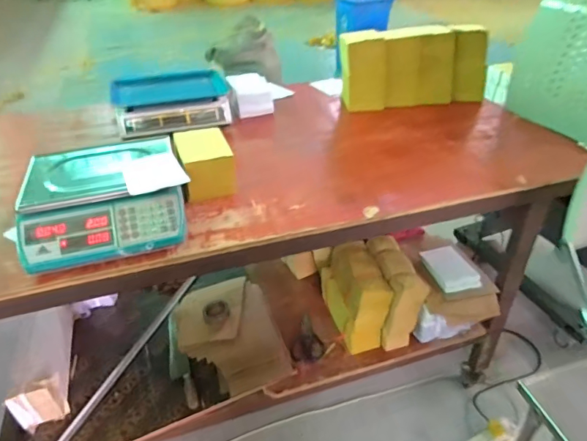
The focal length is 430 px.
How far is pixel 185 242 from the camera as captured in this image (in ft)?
2.806

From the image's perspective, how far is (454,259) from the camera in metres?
1.277

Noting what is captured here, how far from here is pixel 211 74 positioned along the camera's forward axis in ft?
4.420

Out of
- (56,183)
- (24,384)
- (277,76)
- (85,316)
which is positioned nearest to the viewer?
(56,183)

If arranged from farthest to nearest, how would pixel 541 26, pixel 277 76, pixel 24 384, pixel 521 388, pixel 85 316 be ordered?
1. pixel 277 76
2. pixel 85 316
3. pixel 541 26
4. pixel 24 384
5. pixel 521 388

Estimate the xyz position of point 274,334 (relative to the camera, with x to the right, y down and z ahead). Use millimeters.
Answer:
(-52, 315, 1203)

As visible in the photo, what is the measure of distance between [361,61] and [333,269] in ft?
2.078

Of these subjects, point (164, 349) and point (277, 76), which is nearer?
point (164, 349)

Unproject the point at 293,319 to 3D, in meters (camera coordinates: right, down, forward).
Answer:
(-0.001, 0.324, 1.421)

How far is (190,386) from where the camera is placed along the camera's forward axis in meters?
1.156

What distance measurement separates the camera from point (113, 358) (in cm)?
127.0

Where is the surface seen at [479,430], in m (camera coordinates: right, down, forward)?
(0.604, 0.682, 1.413)

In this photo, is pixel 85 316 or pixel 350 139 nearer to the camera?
pixel 350 139

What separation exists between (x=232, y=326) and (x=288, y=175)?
1.444 ft

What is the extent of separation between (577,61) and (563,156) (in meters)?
0.266

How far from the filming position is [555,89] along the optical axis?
1.213 metres

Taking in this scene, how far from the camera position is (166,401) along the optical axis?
1138mm

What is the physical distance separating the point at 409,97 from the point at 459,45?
8.14 inches

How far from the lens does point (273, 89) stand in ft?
4.475

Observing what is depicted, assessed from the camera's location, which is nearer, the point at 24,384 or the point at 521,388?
the point at 521,388

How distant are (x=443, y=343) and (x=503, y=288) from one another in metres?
0.242

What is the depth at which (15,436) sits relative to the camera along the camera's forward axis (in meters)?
1.077

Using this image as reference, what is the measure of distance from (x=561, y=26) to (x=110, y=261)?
1248 mm
